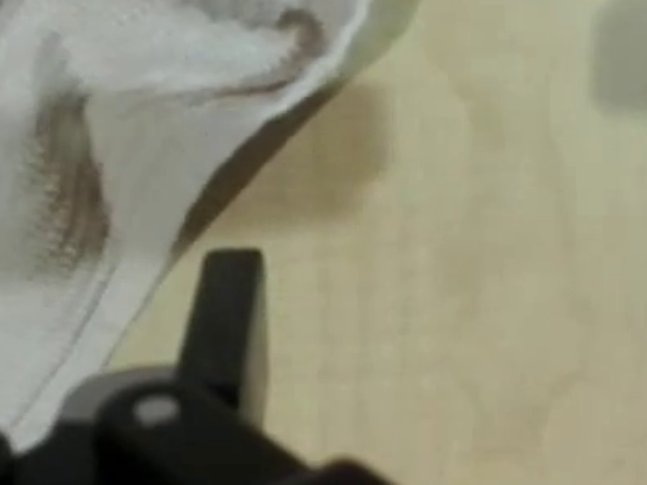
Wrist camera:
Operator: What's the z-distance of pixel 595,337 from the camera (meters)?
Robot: 0.289 meters.
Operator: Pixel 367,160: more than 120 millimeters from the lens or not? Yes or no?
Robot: Yes.
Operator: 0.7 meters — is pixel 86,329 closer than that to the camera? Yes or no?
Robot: Yes.
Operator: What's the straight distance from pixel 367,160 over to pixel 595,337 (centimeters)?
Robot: 7.1 centimeters.
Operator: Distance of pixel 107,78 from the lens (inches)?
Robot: 10.5 inches.
